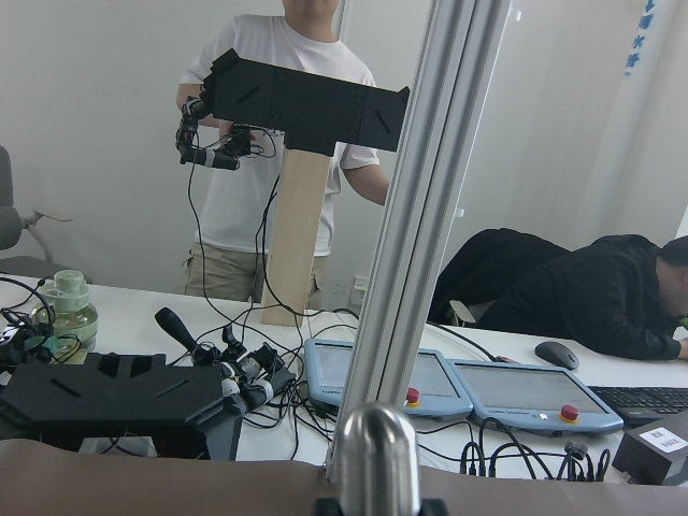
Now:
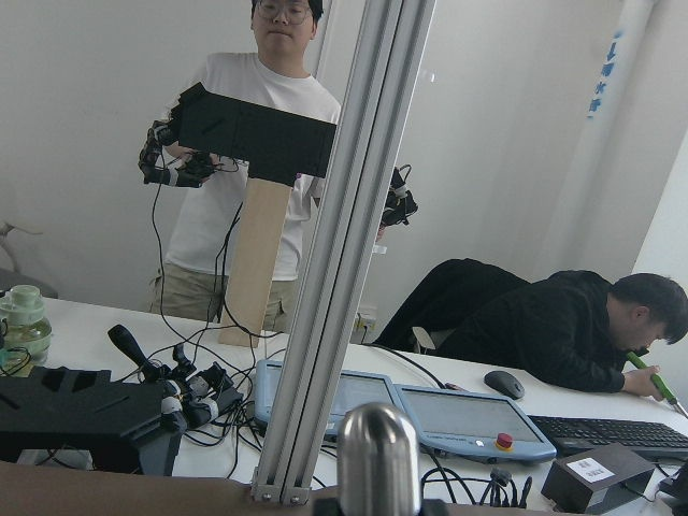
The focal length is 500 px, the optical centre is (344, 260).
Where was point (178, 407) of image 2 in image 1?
[236, 390]
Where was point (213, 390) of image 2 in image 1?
[265, 371]
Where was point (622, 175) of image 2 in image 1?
[664, 134]
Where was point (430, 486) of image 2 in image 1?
[504, 461]
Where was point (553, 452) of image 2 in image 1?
[620, 422]
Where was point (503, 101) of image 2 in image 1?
[534, 62]
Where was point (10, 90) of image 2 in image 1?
[30, 77]
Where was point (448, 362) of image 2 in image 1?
[497, 335]
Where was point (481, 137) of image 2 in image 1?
[511, 101]
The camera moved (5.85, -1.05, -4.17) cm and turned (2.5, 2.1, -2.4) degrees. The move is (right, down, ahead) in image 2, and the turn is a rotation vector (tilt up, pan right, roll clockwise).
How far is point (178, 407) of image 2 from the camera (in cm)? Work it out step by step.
Same point in image 1: (236, 390)
Lens distortion: small
Without the rotation = (236, 390) rotated by (-2.5, -2.1, 2.4) degrees = (209, 410)
Shift in x = 209 − 178 = 31 px
Pixels from centre = 209 − 344 = -135 px
Depth = (focal length × move right − pixels from centre × move ahead) / shift = (500 × 5.85 − (-135) × (-4.17)) / 31 = (2925 − 562.95) / 31 = 2362.05 / 31 = 76.2 cm
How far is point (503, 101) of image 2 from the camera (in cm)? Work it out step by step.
Same point in image 1: (534, 62)
Lens distortion: small
Without the rotation = (534, 62) rotated by (-2.5, -2.1, 2.4) degrees = (518, 97)
Shift in x = 518 − 503 = 15 px
Pixels from centre = 518 − 344 = 174 px
Depth = (focal length × move right − pixels from centre × move ahead) / shift = (500 × 5.85 − 174 × (-4.17)) / 15 = (2925 − (-725.58)) / 15 = 3650.58 / 15 = 243.4 cm
